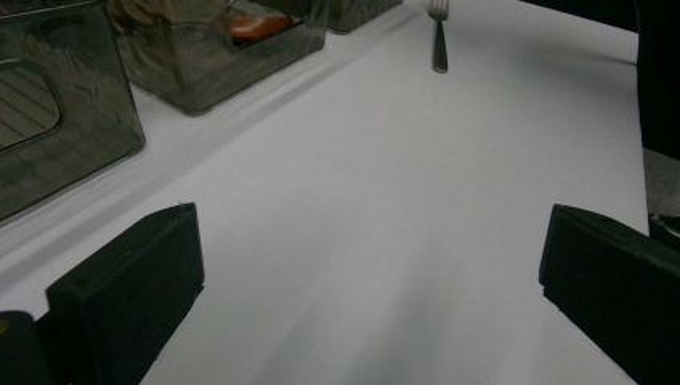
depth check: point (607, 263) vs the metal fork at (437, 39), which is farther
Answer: the metal fork at (437, 39)
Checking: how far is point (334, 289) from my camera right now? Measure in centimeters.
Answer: 15.1 centimeters
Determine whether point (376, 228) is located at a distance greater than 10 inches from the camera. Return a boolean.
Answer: false
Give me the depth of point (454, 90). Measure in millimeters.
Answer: 284 millimeters
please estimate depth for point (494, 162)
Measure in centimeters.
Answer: 22.7 centimeters
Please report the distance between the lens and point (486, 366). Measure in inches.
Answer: 5.4 inches
